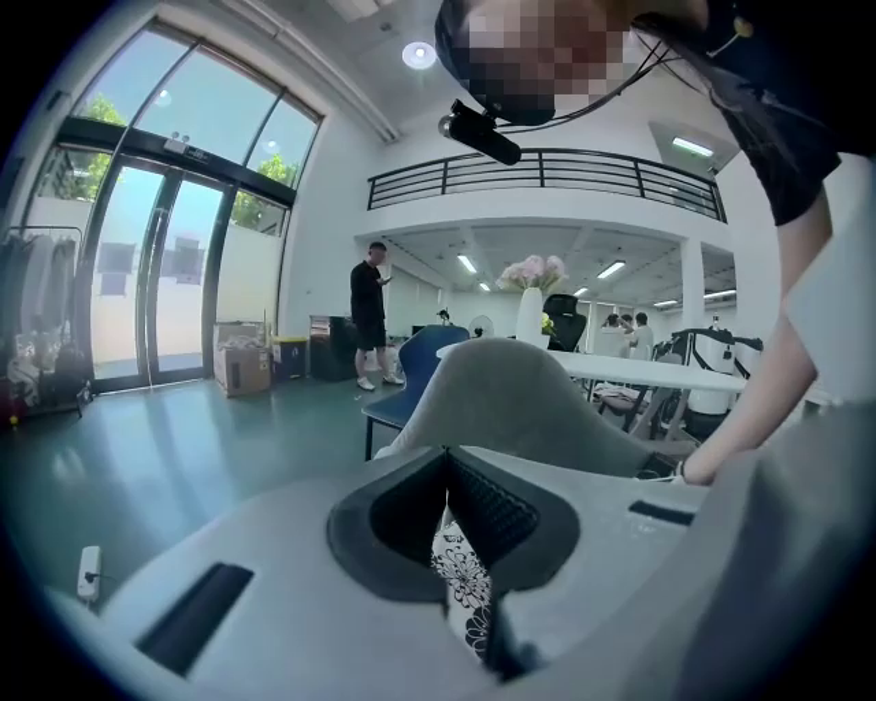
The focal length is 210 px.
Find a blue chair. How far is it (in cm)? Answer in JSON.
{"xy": [419, 363], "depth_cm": 117.9}
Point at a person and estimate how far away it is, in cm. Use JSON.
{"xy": [368, 308], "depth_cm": 221.9}
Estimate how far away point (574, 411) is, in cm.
36.3
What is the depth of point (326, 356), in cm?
246.9
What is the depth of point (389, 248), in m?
4.153
